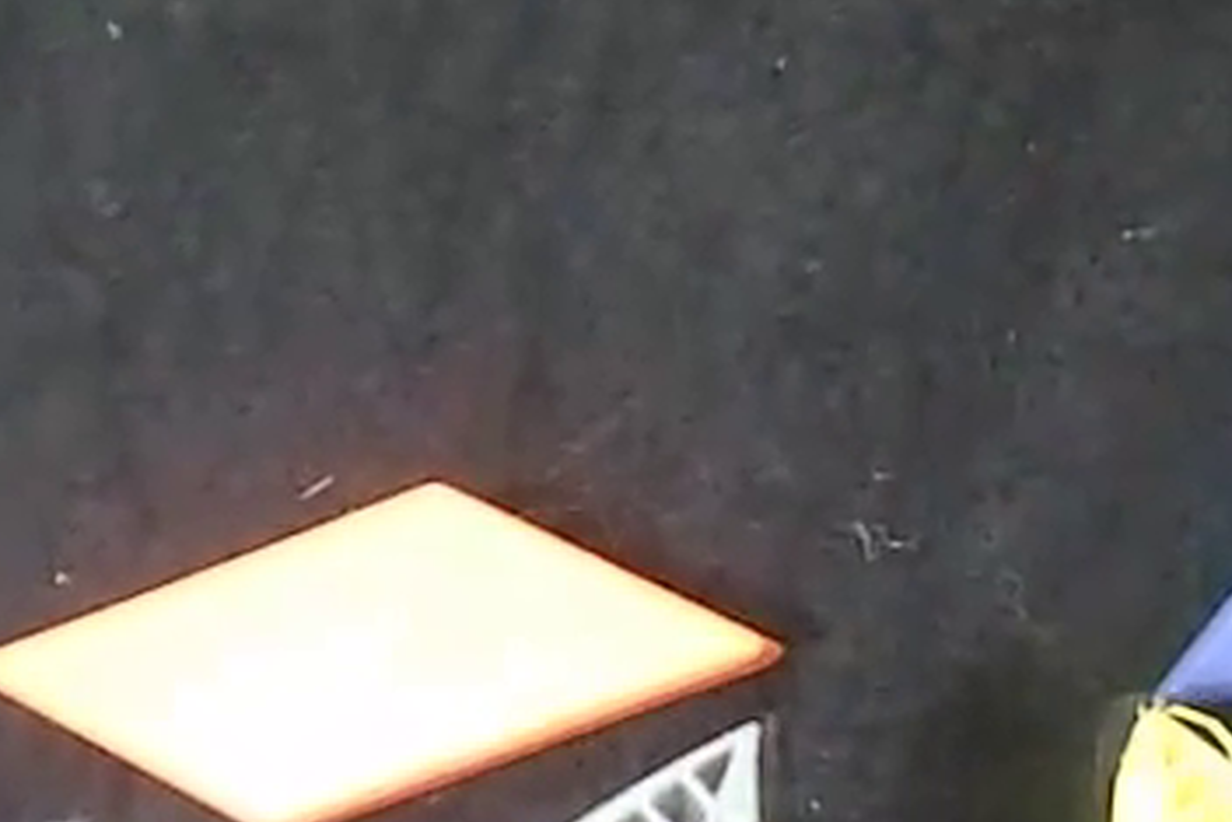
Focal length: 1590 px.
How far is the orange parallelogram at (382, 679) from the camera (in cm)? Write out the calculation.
Actual span ≈ 2.8 cm
Opposite edges: (325, 522), (423, 789)
Span in the image = √((423 - 325)² + (789 - 522)²) = 284 px
Distance from the camera = focal length · actual span / span in the image = 1590 · 2.8 / 284 = 15.7 cm
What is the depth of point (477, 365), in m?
0.160
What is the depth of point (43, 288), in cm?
17.0
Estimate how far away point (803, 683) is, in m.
0.152
